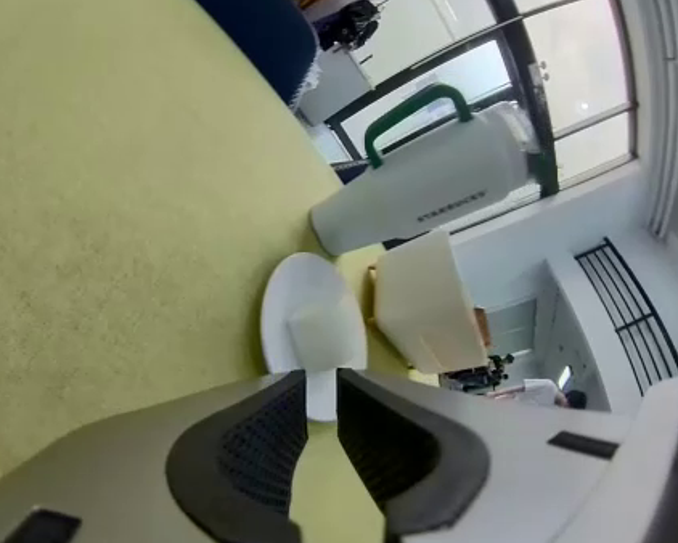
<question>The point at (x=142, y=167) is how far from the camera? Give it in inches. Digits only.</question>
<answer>4.7</answer>
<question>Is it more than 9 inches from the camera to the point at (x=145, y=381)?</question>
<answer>nope</answer>
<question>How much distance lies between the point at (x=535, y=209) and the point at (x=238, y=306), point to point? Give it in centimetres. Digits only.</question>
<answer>444.9</answer>
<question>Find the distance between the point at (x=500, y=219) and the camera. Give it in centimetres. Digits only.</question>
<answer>348.8</answer>
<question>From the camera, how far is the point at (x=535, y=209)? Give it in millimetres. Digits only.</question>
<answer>3183</answer>
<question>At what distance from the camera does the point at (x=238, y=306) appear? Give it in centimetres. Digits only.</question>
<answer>16.3</answer>
